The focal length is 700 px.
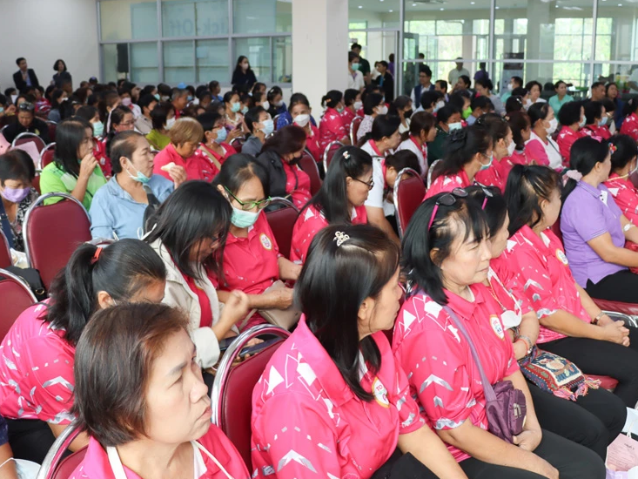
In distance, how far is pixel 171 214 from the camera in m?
2.31

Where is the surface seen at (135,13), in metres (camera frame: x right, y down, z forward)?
(-3.90, -4.80, 14.72)

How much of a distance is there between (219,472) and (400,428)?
23.7 inches

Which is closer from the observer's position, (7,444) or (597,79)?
(7,444)

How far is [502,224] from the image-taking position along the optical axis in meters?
2.31

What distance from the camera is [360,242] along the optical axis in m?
1.58

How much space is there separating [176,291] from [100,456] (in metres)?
1.13

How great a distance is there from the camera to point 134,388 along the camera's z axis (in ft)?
3.78

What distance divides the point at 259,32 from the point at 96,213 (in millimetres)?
10419

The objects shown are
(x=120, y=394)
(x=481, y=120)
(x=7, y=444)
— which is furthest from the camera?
(x=481, y=120)

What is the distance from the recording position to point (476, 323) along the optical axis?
208 centimetres

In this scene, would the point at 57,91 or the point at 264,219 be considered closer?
the point at 264,219

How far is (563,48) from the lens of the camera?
10.9 meters

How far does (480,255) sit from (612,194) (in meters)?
2.12

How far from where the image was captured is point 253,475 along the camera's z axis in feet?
5.18

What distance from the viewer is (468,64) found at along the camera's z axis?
459 inches

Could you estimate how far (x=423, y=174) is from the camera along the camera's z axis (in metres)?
5.48

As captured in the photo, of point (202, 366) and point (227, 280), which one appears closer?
point (202, 366)

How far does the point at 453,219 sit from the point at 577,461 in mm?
782

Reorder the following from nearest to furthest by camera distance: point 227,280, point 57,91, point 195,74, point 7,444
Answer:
point 7,444 < point 227,280 < point 57,91 < point 195,74

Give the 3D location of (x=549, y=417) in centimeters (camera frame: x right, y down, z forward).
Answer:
(75, 58, 231)

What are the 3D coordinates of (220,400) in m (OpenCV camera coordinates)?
(-0.22, 0.36, 1.56)

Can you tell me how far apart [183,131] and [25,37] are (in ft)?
38.4
